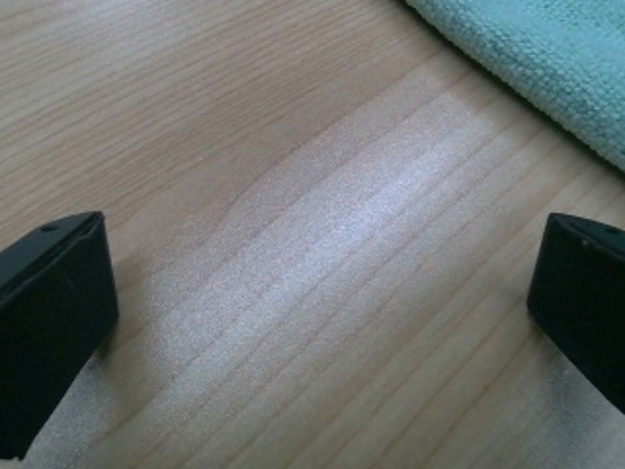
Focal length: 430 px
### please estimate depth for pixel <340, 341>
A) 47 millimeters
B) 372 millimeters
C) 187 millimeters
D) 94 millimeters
D) 94 millimeters

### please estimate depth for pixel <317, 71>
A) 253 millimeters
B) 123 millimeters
B) 123 millimeters

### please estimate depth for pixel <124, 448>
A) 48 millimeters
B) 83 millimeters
B) 83 millimeters

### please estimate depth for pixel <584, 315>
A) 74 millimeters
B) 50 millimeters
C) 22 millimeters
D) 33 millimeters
A) 74 millimeters

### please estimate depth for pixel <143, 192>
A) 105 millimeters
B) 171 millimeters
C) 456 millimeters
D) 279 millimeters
A) 105 millimeters

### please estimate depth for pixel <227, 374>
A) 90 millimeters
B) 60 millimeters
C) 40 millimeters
A) 90 millimeters

